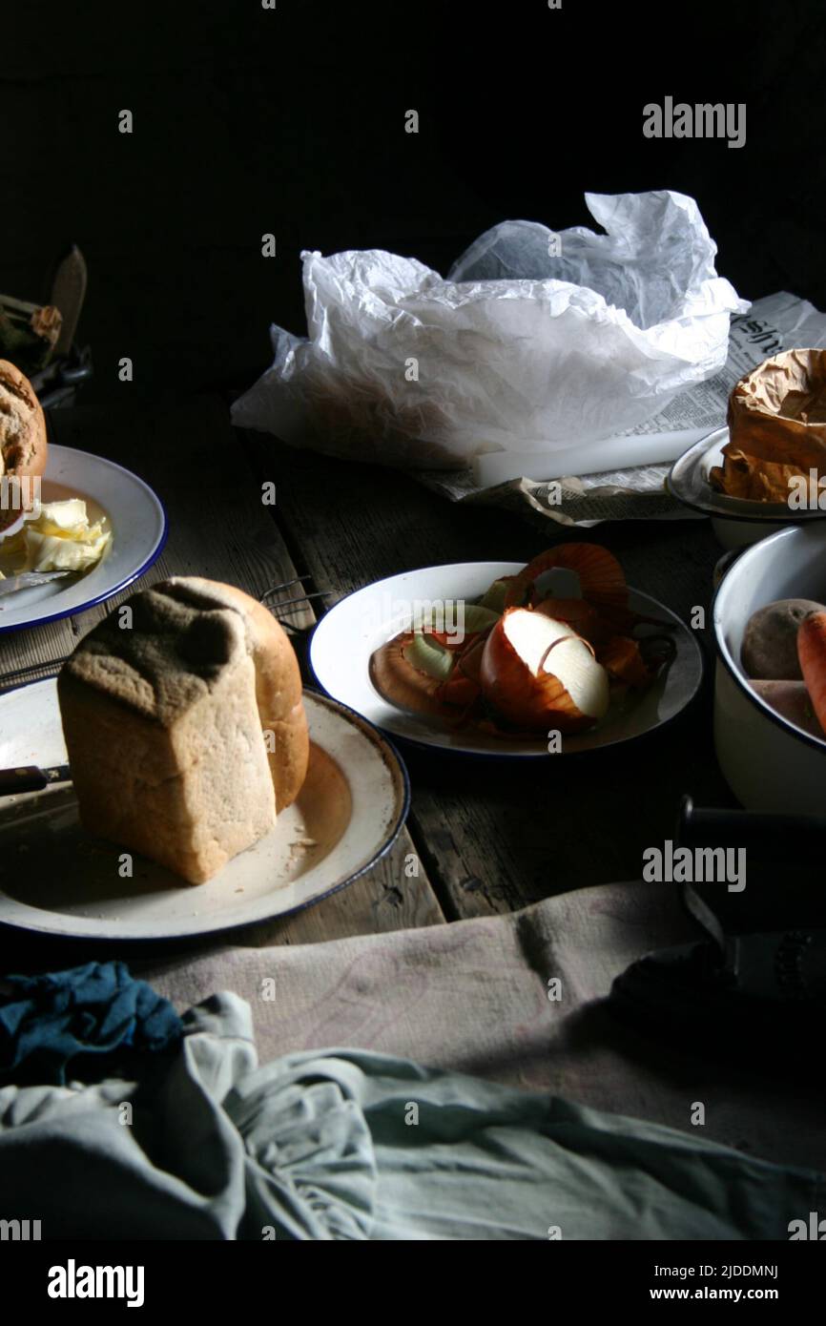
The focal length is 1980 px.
Question: How far does the small white plate at (469, 584) sit from the plate of onion at (509, 655)? Reply in plain English.
Answer: Measured in 3D, the distance from the plate of onion at (509, 655) to the small white plate at (469, 584) is 0.15 m.

Question: Please report the distance between the lens and the butter pat at (60, 539). Reply in plain English.
Answer: The z-distance from the camera to the butter pat at (60, 539) is 1.23 m.

Question: length the plate of onion at (509, 655) please
Reply in plain English.
Answer: Taking its longest dimension, the plate of onion at (509, 655) measures about 0.22 m.

Question: What size is the crumpled white paper at (503, 337) along its longest edge? Reply in plain English.
Answer: A ruler laid along the crumpled white paper at (503, 337) would read about 0.35 m.

Question: Need to know how long the small white plate at (469, 584) is before moving on. Reply in plain English.
Answer: Along its longest axis, the small white plate at (469, 584) measures 0.22 m.

